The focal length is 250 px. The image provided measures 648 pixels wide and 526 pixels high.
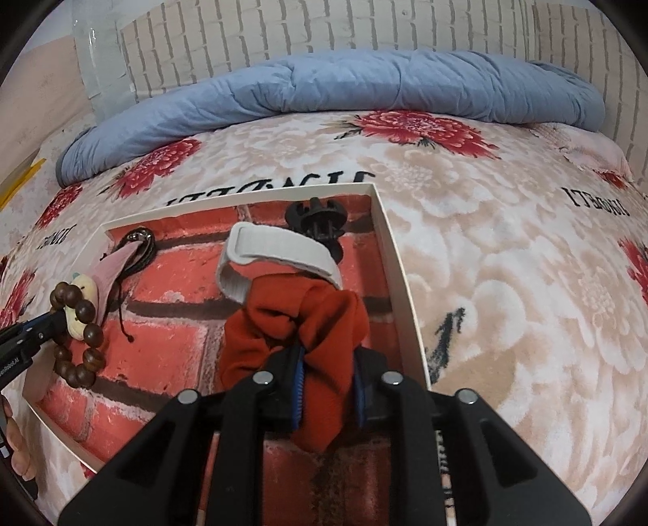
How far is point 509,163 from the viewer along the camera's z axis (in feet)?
0.943

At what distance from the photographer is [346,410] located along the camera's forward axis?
7.8 cm

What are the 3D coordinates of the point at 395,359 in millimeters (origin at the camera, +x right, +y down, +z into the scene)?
(40, 54, 132)

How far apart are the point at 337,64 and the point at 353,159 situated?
384mm

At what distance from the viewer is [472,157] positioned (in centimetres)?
29.1

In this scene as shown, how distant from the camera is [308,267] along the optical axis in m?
0.124

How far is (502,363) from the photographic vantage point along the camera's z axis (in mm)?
118

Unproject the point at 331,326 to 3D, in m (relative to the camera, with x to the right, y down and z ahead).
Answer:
(0.003, 0.024, 0.098)

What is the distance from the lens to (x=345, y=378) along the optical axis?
0.080m

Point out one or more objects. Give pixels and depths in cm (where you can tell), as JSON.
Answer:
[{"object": "white brick wall", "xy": [324, 28]}, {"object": "bed", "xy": [506, 283], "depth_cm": 15.3}]

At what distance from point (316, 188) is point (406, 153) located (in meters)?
0.165

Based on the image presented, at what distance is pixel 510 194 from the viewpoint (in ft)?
0.741

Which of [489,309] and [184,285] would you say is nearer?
[489,309]

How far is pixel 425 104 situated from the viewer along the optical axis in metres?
0.448

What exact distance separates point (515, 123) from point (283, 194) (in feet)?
2.223

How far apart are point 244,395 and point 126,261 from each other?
0.218 metres

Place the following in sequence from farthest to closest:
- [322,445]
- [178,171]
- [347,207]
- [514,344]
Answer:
[178,171], [347,207], [514,344], [322,445]

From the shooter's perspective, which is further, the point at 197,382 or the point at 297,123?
the point at 297,123
